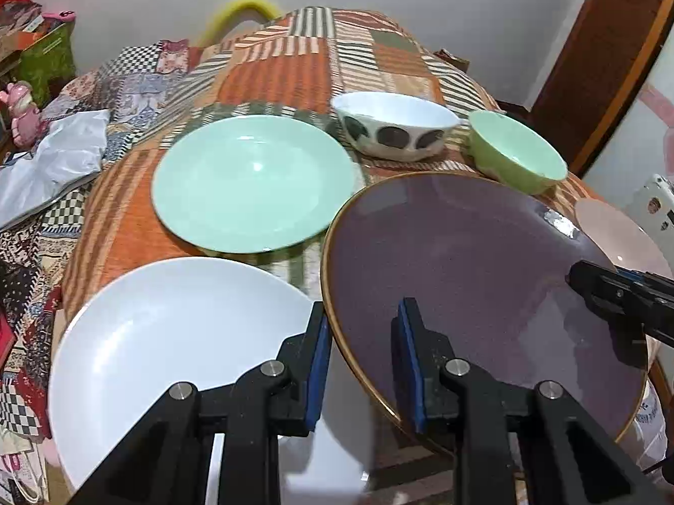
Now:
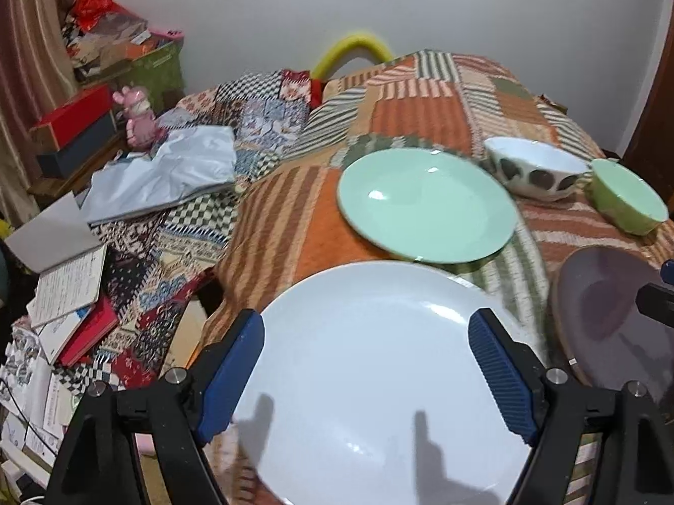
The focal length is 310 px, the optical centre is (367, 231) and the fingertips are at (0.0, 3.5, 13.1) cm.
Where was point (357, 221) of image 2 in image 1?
[165, 211]
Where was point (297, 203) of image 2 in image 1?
[117, 196]
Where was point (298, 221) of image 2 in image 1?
[113, 218]
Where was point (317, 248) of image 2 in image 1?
[124, 249]
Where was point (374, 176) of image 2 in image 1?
[198, 154]
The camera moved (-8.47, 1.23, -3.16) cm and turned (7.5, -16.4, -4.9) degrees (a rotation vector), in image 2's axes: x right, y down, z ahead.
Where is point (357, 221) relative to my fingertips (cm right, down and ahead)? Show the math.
Same point in image 1: (165, 211)
Lens distortion: too large to triangulate
Estimated depth ≈ 27.3 cm
Right of the camera = (x − centre x) × depth ÷ focal length = (357 − 367) × 27.3 ÷ 310 = -0.9 cm
Down from the camera = (y − centre y) × depth ÷ focal length = (221 − 231) × 27.3 ÷ 310 = -0.9 cm
From the fingertips = (right, down, depth) − fingertips = (-0.9, -0.9, 27.3) − (0.0, 3.5, 13.1) = (-0.9, -4.4, 14.2) cm
Between the fingers? no
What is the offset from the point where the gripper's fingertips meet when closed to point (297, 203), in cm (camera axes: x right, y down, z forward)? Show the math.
Same point in image 1: (117, 196)
Lens distortion: too large to triangulate
Estimated depth ≈ 29.7 cm
Right of the camera ≈ -6.9 cm
Down from the camera ≈ -2.8 cm
From the fingertips = (right, down, depth) − fingertips = (-6.9, -2.8, 29.7) − (0.0, 3.5, 13.1) = (-6.9, -6.3, 16.6) cm
Between the fingers? no
